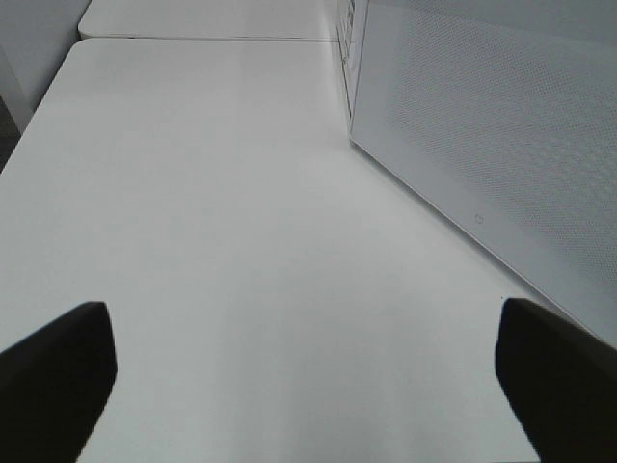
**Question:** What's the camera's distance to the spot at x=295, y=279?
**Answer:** Approx. 40.3 cm.

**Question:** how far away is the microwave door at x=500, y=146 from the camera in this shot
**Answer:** Approx. 36.3 cm.

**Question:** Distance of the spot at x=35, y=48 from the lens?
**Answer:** Approx. 57.3 cm.

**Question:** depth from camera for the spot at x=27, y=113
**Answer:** Approx. 57.4 cm.

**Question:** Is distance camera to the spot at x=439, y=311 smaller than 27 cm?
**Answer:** No.

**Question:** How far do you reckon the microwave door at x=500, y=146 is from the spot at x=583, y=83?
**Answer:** Approx. 7.9 cm.

